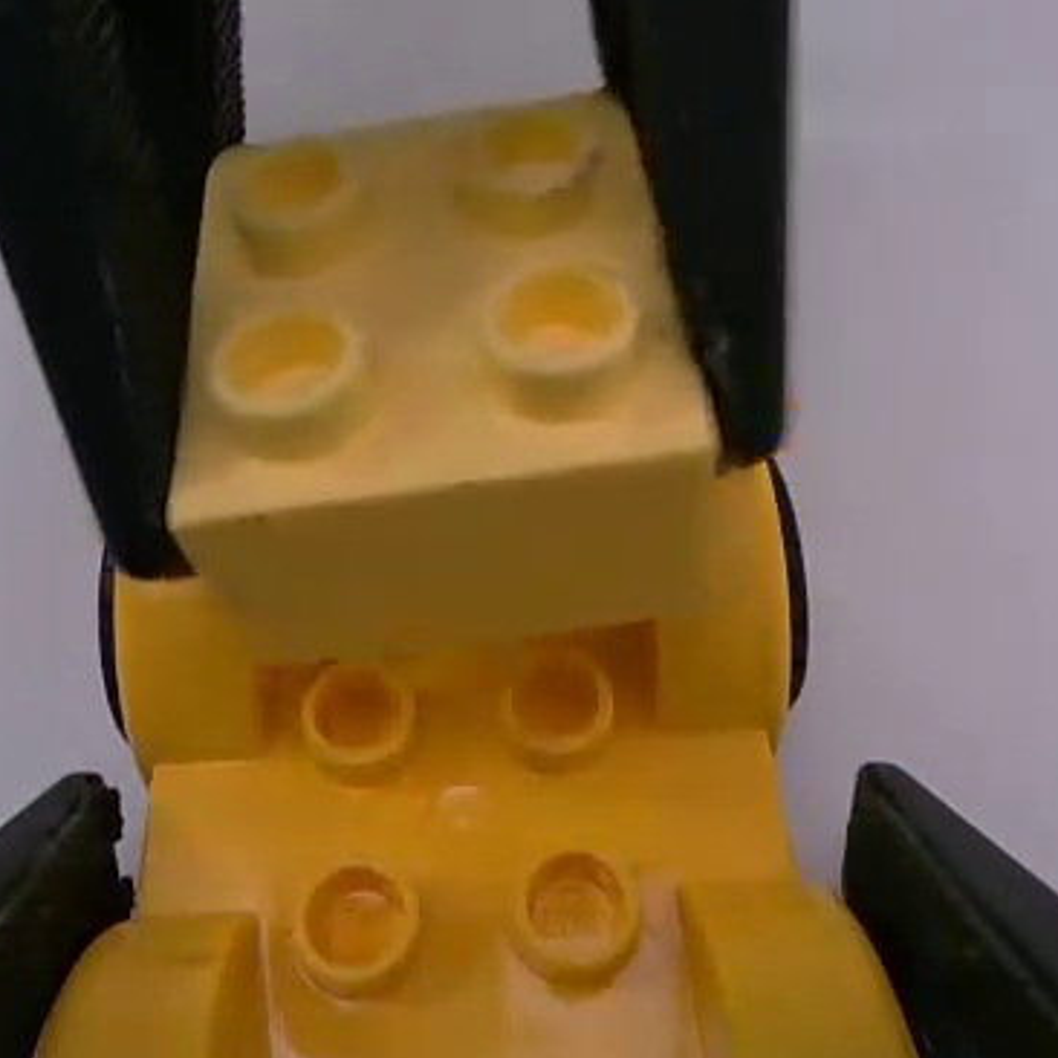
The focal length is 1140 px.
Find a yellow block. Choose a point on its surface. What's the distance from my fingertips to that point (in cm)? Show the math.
Where the fingertips would meet: at (488, 839), depth: about 9.5 cm
Yellow block: at (449, 426), depth: about 6.8 cm
Ahead = object depth - fingertip depth = 6.8 - 9.5 = -2.7 cm
Right of the fingertips: about -0.3 cm
Down from the fingertips: about -3.5 cm
Straight-line distance = sqrt(ahead^2 + right^2 + down^2) = sqrt((-2.7)^2 + (-0.3)^2 + (-3.5)^2) = 4.4 cm
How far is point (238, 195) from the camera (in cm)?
7.9
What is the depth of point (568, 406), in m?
0.067
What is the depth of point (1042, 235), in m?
0.154
